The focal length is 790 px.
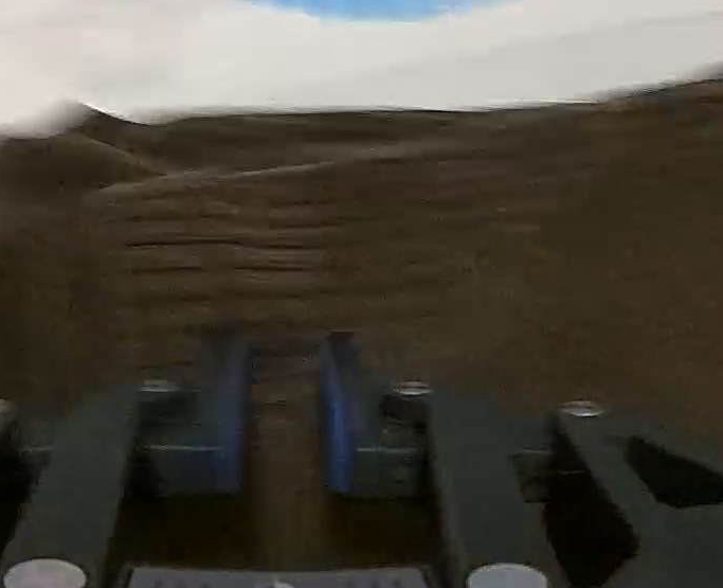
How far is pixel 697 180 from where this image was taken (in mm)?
218

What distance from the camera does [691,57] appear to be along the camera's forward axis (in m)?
0.31

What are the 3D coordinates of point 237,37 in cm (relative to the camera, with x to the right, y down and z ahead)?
(-4.4, -9.2, 27.2)

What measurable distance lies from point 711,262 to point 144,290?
0.509 ft

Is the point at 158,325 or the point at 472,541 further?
the point at 158,325

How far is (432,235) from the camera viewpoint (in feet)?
0.64

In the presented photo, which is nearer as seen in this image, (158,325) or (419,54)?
(158,325)

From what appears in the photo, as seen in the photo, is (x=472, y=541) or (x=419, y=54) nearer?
(x=472, y=541)

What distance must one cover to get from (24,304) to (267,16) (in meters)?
0.16

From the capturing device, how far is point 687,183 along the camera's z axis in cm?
21.7

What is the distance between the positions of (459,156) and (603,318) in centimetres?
5.7

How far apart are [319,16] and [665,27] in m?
0.15

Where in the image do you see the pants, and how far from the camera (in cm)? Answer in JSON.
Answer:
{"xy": [514, 236], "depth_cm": 20.0}

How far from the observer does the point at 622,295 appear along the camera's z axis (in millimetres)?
203

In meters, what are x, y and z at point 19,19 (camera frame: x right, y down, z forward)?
(-0.127, -0.099, 0.260)

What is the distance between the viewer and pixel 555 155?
0.692 feet

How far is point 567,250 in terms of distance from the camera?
0.20 m

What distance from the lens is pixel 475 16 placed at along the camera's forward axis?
0.966 feet
